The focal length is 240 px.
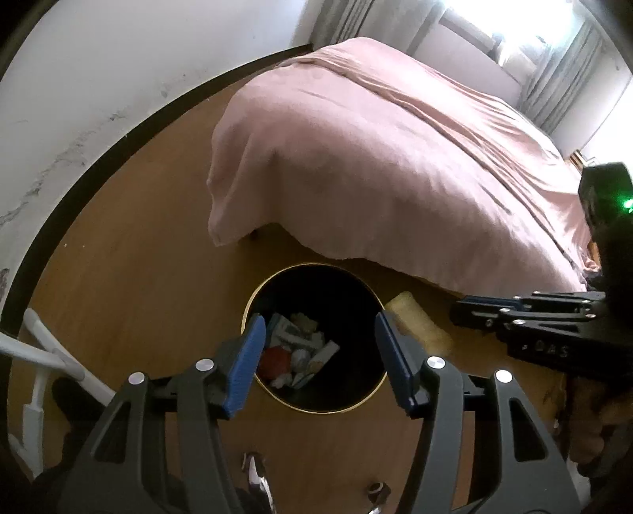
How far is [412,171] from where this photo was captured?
0.310 metres

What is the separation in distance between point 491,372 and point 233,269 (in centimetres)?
102.1

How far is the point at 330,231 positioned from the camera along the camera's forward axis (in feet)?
1.305

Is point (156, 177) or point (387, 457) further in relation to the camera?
point (156, 177)

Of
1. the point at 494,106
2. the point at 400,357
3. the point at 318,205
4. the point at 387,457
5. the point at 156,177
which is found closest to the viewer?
the point at 400,357

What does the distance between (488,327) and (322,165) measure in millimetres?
262

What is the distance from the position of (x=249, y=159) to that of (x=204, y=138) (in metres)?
0.751

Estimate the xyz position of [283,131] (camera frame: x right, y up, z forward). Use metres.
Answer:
(-0.045, 0.162, 0.283)

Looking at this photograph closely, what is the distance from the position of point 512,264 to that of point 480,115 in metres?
1.377

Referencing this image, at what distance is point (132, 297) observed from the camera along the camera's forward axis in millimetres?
491

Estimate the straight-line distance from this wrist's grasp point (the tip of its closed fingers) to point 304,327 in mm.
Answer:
451

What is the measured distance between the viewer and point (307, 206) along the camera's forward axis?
1.207 feet

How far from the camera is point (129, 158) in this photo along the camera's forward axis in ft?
2.227

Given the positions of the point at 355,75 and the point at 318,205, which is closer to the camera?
the point at 318,205

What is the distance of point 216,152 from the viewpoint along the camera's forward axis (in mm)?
295

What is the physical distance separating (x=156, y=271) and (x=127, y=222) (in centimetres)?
21.2

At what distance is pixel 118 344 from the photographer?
1.381ft

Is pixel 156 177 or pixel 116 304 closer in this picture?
pixel 116 304

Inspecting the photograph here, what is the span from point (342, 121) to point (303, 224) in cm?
18.2

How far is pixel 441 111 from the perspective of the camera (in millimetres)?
604

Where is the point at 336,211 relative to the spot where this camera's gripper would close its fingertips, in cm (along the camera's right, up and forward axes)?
(2.8, 10.2, 22.6)

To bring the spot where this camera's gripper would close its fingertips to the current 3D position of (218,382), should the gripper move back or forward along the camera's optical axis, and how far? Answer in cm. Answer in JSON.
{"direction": "back", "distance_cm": 5.9}

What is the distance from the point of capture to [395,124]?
42.6 cm

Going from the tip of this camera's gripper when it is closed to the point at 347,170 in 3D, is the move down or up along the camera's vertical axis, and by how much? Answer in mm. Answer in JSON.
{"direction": "up", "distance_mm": 147}

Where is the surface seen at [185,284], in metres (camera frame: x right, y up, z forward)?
(-0.344, -0.071, 0.563)

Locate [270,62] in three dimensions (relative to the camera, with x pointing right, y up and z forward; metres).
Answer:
(-0.371, 1.501, 1.413)

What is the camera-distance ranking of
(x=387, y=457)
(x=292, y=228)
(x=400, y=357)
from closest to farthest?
(x=400, y=357) < (x=292, y=228) < (x=387, y=457)
